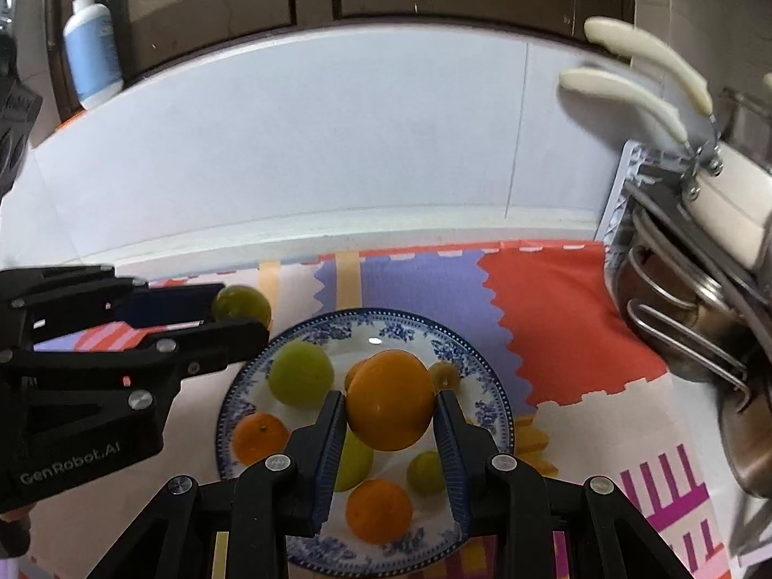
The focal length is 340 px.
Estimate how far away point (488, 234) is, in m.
0.352
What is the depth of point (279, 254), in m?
0.351
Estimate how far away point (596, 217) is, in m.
0.350
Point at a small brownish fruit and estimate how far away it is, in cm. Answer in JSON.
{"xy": [444, 376], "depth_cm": 23.8}
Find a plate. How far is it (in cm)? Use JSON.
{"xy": [472, 371], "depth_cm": 25.6}
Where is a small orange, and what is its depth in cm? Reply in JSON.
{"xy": [261, 437], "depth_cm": 19.5}
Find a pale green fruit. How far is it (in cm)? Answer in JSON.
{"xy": [300, 373], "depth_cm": 22.4}
